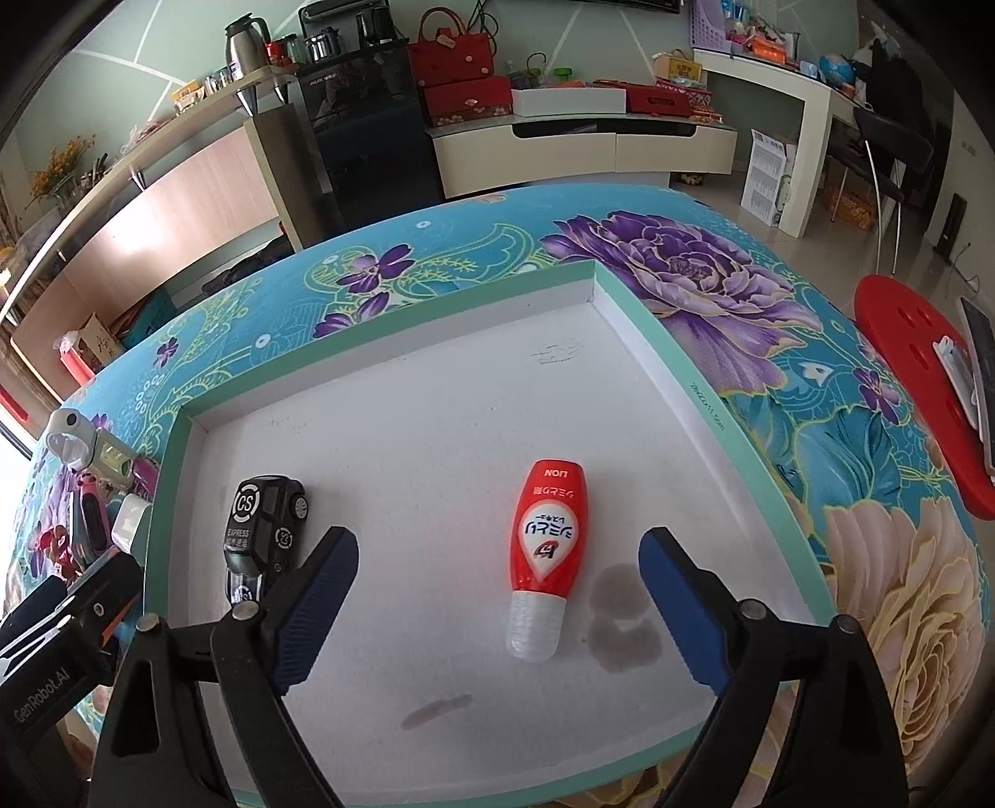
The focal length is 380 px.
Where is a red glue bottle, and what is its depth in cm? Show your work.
Pixel: (551, 517)
Opposite edges: (510, 555), (580, 565)
Span in pixels = sqrt((580 - 510)**2 + (565 - 555)**2) = 71 px
Physical span ~ 2.5 cm
Depth = focal length * physical span / span in pixels = 380 * 2.5 / 71 = 13.4 cm
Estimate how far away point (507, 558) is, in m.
0.149
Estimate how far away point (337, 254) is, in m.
0.311
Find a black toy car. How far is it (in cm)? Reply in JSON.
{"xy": [271, 506], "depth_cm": 14.9}
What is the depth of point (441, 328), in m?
0.219
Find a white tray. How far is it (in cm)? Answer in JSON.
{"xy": [412, 422], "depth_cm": 19.5}
